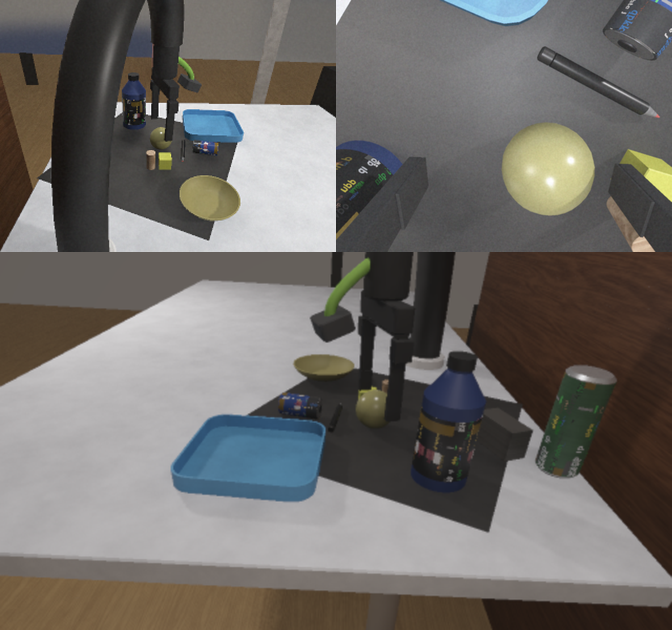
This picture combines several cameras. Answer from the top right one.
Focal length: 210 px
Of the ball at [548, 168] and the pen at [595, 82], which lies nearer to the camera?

ball

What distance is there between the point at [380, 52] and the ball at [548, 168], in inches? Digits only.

5.1

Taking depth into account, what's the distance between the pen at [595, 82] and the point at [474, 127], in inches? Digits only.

3.5

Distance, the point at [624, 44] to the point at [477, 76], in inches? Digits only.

3.5

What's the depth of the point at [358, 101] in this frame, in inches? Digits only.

6.1

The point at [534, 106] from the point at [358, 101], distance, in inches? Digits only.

5.0

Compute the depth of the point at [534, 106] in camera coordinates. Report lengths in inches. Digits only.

6.0

